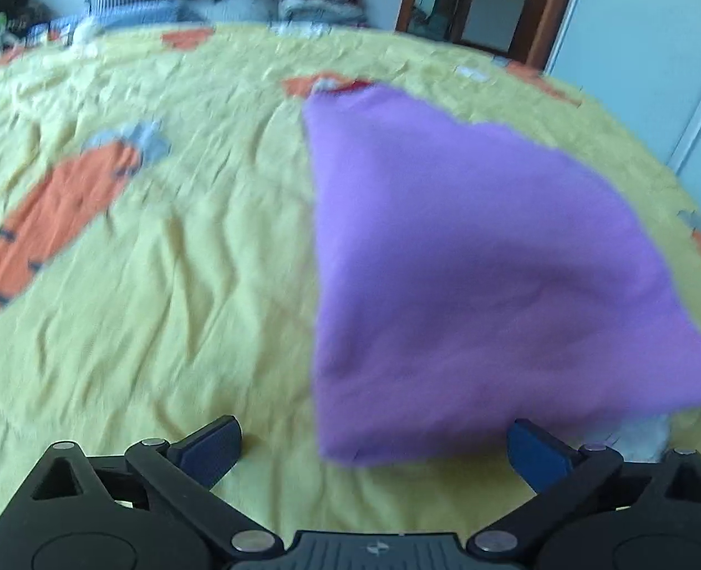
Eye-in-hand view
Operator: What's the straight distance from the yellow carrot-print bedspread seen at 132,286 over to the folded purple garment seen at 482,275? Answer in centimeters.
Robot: approx. 17.2 centimetres
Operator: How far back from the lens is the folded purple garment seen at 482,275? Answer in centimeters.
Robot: approx. 18.7 centimetres
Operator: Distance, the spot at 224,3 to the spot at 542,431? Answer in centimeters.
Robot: approx. 206.4 centimetres
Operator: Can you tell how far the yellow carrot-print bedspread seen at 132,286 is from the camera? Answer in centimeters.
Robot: approx. 19.0 centimetres
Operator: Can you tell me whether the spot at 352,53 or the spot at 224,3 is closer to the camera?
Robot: the spot at 352,53
